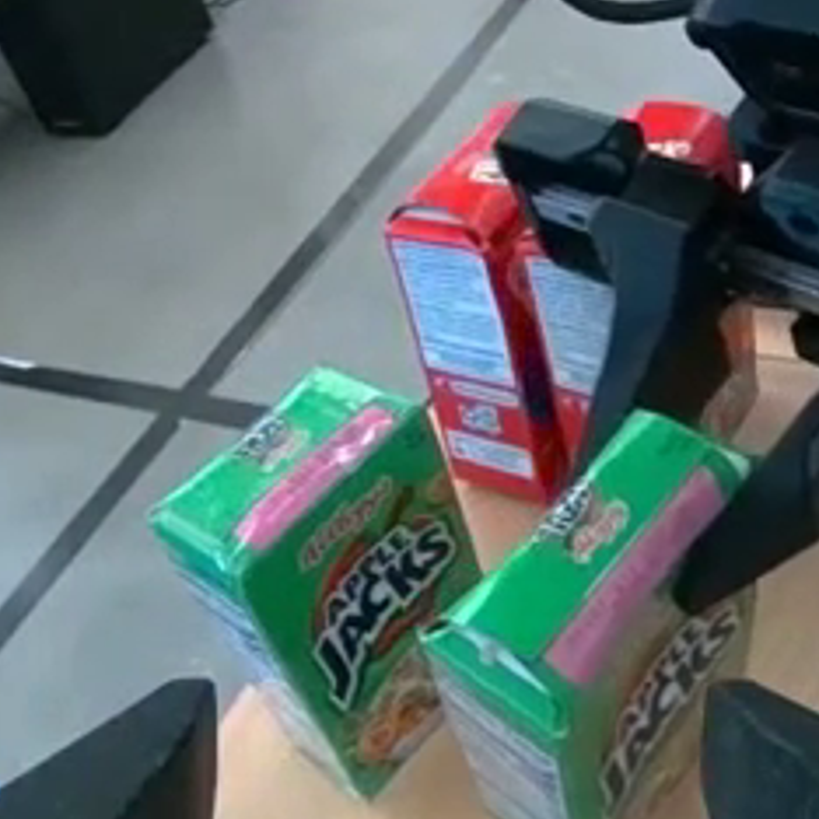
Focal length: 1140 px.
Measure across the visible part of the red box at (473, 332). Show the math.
Physical size ≈ 12.4 cm
Edges: (449, 160), (495, 489)
Apparent size = sqrt((495 - 449)^2 + (489 - 160)^2) = 332 px
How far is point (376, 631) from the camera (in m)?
0.338
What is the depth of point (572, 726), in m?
0.230
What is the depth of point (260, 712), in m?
0.411
